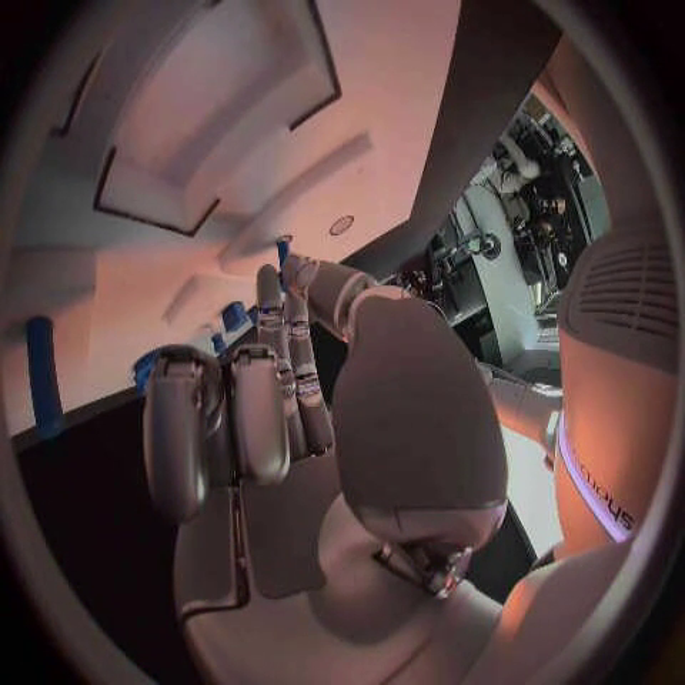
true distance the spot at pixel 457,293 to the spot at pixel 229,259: 1566 mm
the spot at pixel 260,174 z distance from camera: 71 mm
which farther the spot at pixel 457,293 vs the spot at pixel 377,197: The spot at pixel 457,293
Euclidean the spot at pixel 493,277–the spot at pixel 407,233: 2743 mm
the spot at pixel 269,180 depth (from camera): 77 mm
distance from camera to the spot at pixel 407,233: 288 mm
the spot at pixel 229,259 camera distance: 108 mm
